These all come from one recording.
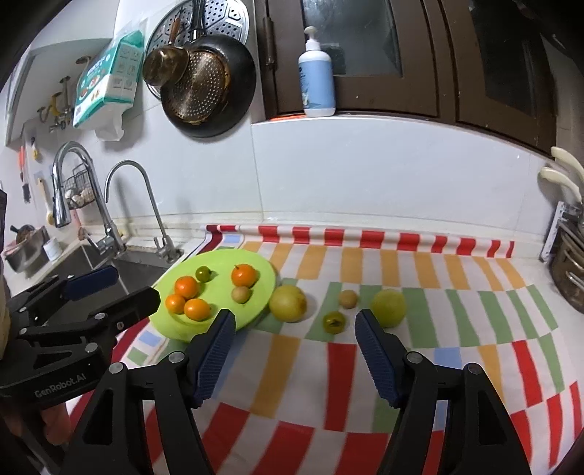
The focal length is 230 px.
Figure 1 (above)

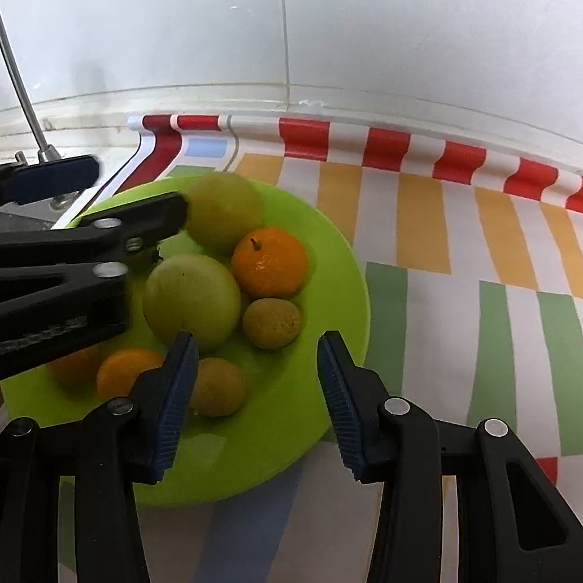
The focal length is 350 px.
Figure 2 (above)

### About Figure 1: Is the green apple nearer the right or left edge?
right

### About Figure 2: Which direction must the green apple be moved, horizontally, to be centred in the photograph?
right

